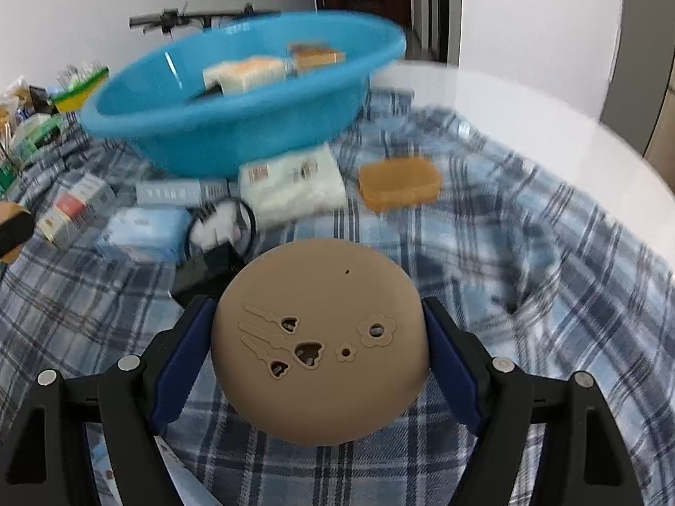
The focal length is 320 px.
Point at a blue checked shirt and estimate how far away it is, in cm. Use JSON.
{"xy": [531, 268], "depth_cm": 15.2}
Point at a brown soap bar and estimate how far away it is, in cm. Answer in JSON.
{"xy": [395, 182], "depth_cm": 22.4}
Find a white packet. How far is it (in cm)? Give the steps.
Position in the image: (295, 185)
Edges: (243, 199), (340, 174)
Span in pixels = sqrt((340 - 243)^2 + (199 - 174)^2) = 100 px
Real span ≈ 7.1 cm
Distance = focal length * real span / span in pixels = 320 * 7.1 / 100 = 22.7 cm
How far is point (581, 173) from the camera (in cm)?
23.4
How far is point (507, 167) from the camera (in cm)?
24.9
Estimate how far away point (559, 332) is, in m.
0.14
